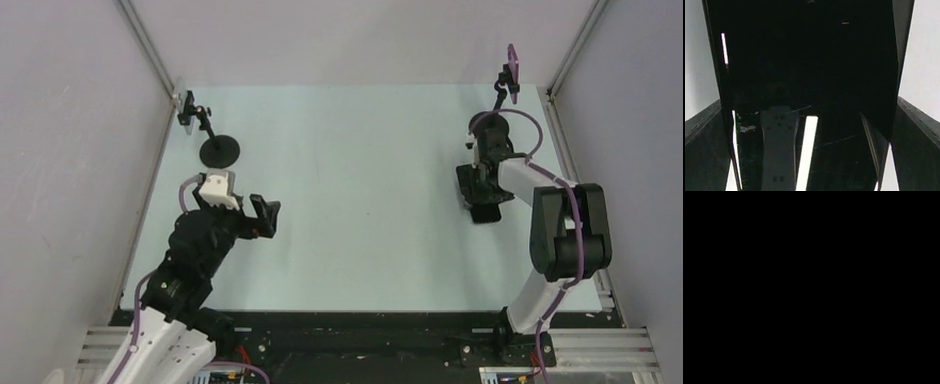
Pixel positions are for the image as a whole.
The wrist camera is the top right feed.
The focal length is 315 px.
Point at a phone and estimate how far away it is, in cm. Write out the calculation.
Pixel: (807, 31)
Edge pixels: (712, 51), (906, 49)
Apparent size = sqrt((906 - 712)^2 + (51 - 49)^2) = 194 px
Real size ≈ 7.5 cm
Distance from the camera = focal length * real size / apparent size = 315 * 7.5 / 194 = 12.2 cm
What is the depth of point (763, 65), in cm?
11.7
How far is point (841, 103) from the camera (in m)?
0.129
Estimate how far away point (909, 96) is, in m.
0.170
